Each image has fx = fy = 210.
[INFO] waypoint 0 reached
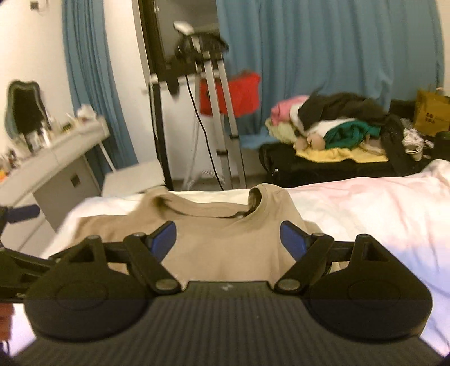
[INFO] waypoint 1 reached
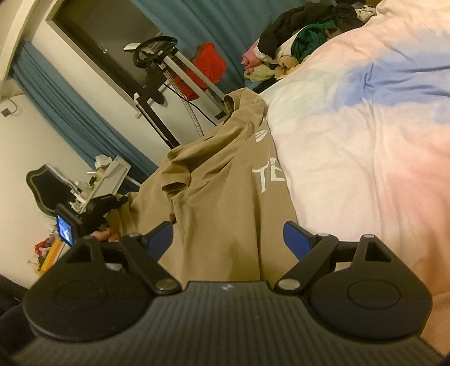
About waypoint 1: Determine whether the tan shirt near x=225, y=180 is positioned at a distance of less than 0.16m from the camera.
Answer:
No.
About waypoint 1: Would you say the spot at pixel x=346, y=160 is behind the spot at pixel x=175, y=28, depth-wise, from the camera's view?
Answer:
No.
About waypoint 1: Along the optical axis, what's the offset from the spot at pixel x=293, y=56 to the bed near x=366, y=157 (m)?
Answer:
-0.69m.
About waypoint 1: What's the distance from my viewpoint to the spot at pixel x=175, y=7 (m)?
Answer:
1.24m.
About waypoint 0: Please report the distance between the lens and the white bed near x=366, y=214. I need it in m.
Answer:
0.32m.
